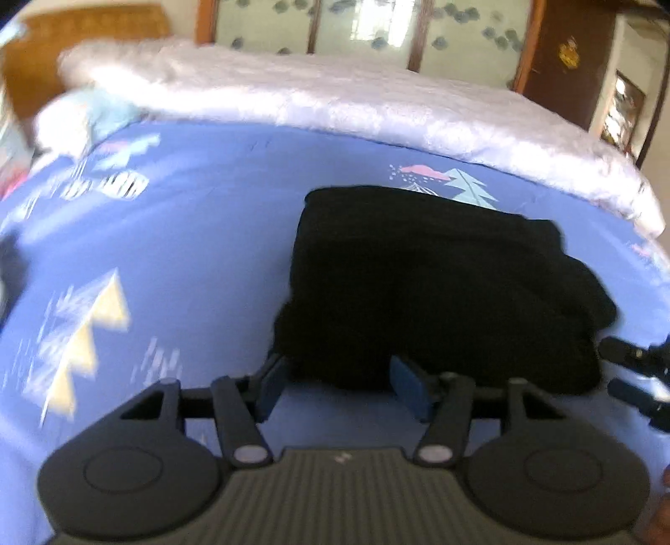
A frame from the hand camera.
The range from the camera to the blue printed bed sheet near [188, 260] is 25.4 centimeters.
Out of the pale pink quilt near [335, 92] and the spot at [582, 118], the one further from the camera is the spot at [582, 118].
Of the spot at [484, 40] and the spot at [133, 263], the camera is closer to the spot at [133, 263].
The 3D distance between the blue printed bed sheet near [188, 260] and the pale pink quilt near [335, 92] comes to 54.0 centimeters.
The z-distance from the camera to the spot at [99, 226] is 27.0 centimeters.
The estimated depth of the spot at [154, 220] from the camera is 29.0 centimeters.
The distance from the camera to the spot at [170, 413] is 7.1 centimeters.
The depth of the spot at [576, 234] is 42.0 centimeters.
